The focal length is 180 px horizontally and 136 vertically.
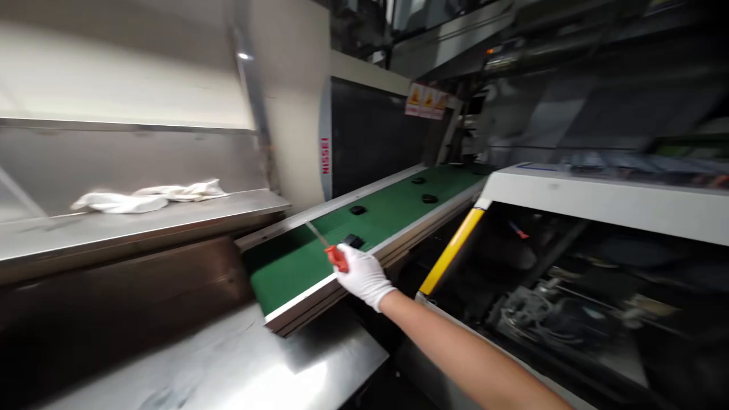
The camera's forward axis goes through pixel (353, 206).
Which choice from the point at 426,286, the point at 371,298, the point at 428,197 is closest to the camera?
the point at 371,298

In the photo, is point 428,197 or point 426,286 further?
point 428,197

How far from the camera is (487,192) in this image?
530 mm

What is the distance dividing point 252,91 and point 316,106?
19.6 centimetres

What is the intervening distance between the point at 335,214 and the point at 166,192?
481 mm

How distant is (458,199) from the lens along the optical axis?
25.32 inches

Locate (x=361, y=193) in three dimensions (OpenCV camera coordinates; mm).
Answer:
(38, -82, 855)

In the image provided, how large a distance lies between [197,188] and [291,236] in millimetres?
357

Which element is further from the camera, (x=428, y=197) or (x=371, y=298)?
(x=428, y=197)

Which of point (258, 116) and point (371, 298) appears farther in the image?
point (258, 116)

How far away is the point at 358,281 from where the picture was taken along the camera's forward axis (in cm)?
32.9

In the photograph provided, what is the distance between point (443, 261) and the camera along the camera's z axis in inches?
21.78

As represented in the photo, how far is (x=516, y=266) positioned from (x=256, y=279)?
1067 millimetres

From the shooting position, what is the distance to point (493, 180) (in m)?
0.509

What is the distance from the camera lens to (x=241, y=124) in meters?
0.498

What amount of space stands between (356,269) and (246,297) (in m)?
0.548

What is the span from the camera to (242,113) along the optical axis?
49.1cm

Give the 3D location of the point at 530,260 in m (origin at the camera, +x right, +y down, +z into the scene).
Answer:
(0.791, 0.324, 0.811)

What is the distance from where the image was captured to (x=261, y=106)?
21.98 inches

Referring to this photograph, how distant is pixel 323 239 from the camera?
1.165 feet

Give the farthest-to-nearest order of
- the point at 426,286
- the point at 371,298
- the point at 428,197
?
the point at 428,197, the point at 426,286, the point at 371,298

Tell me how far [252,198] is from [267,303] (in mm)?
376

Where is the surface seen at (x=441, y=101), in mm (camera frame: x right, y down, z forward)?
(545, -856, 1117)
